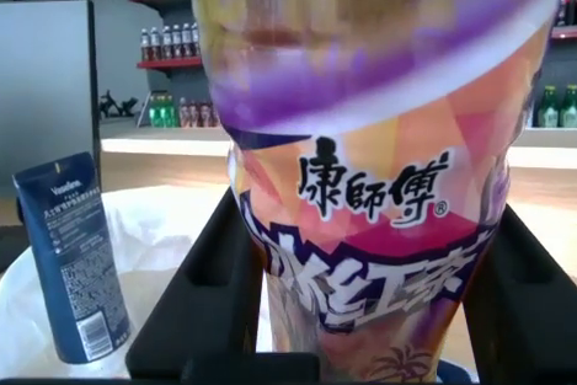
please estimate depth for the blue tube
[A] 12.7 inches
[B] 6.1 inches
[A]
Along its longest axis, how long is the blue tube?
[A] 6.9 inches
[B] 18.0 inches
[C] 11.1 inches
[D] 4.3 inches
[A]
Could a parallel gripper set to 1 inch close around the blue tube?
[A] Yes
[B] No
[B]
